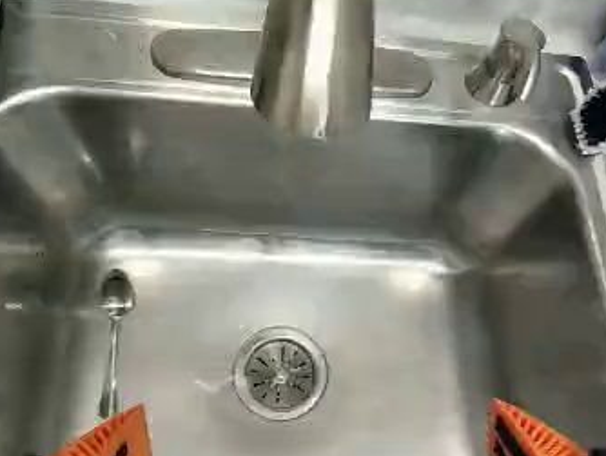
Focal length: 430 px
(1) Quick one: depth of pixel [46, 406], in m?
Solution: About 0.427 m
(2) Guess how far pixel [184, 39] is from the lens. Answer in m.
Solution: About 0.437 m
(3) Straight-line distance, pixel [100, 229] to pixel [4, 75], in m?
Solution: About 0.178 m
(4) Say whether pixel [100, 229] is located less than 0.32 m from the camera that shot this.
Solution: No
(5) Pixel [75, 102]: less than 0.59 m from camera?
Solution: Yes
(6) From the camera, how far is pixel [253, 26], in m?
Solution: About 0.461 m
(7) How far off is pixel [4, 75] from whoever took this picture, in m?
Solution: About 0.402 m
